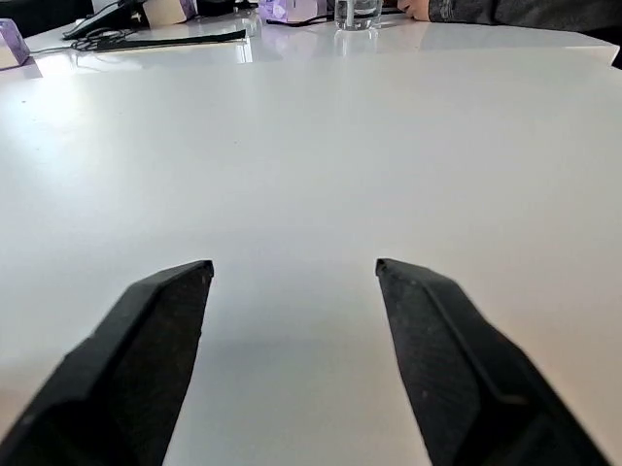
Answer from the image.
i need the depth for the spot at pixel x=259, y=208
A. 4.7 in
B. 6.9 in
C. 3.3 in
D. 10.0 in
B
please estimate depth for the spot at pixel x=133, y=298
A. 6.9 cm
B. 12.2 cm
A
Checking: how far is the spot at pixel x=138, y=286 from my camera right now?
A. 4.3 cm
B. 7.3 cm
B
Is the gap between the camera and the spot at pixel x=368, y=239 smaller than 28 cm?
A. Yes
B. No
A
